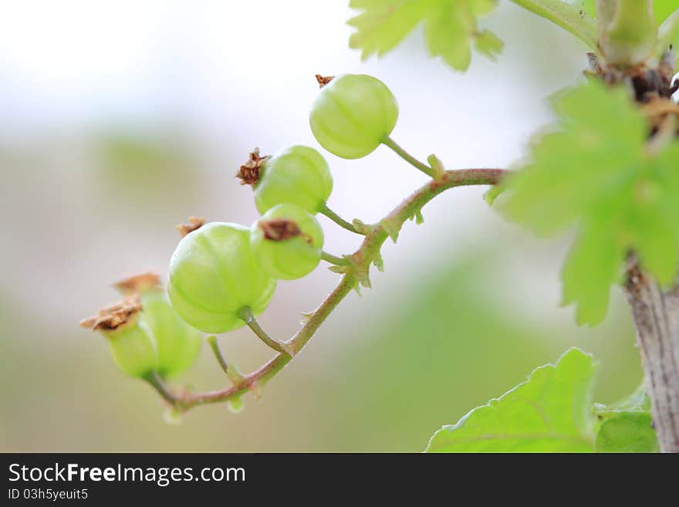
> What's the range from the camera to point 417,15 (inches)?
3.2
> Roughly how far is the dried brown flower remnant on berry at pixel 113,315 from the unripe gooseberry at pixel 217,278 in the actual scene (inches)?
0.5
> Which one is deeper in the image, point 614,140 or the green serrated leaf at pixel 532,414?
green serrated leaf at pixel 532,414
